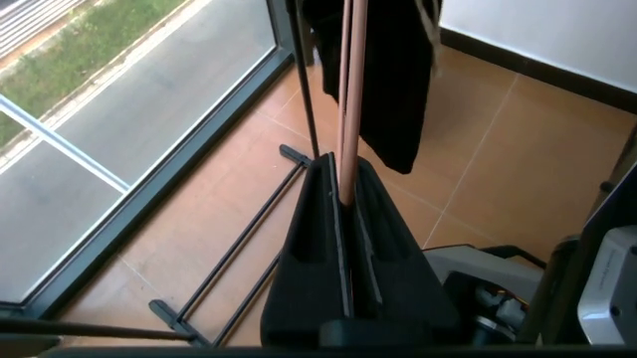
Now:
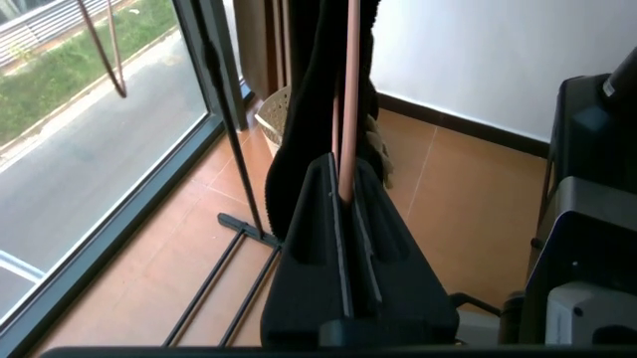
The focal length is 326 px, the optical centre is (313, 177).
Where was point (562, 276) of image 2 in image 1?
[627, 219]
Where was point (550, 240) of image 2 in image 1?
[621, 186]
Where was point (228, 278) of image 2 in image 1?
[285, 205]
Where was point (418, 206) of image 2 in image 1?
[481, 157]
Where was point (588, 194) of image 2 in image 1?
out of view
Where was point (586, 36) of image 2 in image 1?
out of view
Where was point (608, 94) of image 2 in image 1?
out of view
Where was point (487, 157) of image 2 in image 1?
[570, 112]
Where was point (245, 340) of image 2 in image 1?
hidden
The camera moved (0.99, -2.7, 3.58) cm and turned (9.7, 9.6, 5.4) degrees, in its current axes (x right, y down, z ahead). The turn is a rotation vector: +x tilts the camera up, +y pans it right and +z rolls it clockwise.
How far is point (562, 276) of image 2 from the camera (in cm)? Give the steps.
In image 1: (627, 219)
Lens distortion: too large to triangulate
Depth ≈ 32.4 cm
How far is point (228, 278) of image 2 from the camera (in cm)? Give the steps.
In image 1: (285, 205)
Lens distortion: small
Corrected for the turn = (285, 205) rotated by (-9.7, -9.6, -5.4) degrees = (233, 269)
Shift in y = 269 − 278 = -9 px, too small to triangulate
Depth ≈ 123.4 cm
